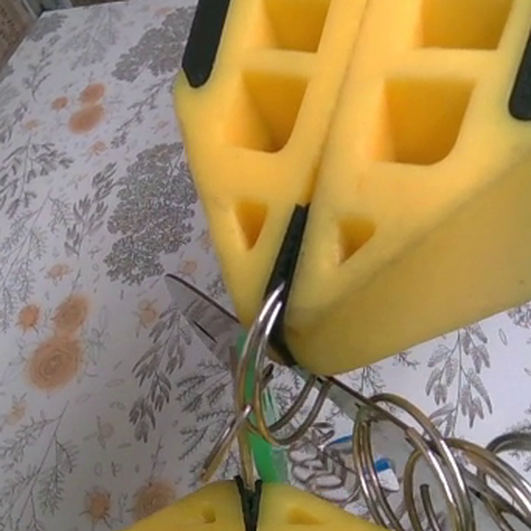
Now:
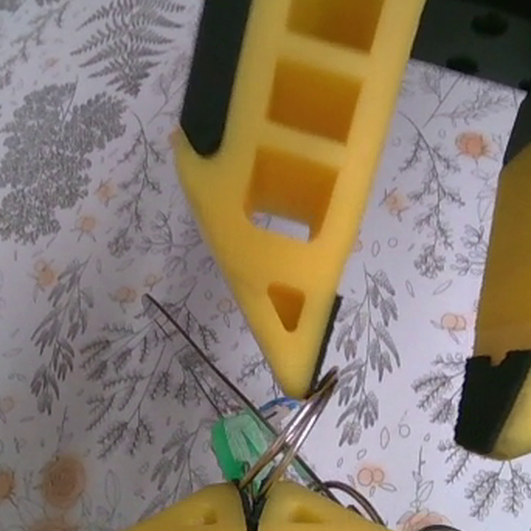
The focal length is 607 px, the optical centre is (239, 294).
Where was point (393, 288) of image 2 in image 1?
[485, 335]
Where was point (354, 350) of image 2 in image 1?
[445, 394]
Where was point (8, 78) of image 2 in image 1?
[124, 138]
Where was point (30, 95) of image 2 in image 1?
[142, 153]
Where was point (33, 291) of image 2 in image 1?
[136, 327]
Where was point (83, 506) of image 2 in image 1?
out of view
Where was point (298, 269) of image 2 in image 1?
moved
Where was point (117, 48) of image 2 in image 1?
hidden
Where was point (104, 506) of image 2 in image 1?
out of view
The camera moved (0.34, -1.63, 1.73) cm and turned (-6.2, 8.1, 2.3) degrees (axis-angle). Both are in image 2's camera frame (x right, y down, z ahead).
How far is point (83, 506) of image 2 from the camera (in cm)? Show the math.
Same point in image 1: out of view, so can't triangulate
Depth by eye ~ 33.6 cm
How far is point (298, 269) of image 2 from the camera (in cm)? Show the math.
Same point in image 1: it moved, so can't triangulate
Depth by eye ~ 7.9 cm
